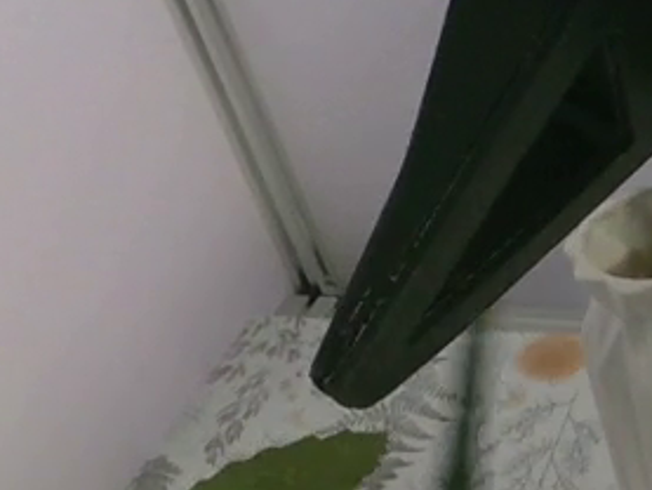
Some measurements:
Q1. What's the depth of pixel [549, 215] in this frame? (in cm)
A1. 16.7 cm

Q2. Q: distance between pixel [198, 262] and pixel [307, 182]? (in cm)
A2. 12.2 cm

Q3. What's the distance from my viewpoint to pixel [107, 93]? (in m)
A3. 0.749 m

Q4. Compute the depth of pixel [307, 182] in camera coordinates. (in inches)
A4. 35.3 in

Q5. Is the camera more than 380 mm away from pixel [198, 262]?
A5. Yes

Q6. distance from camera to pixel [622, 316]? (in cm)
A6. 43.3 cm

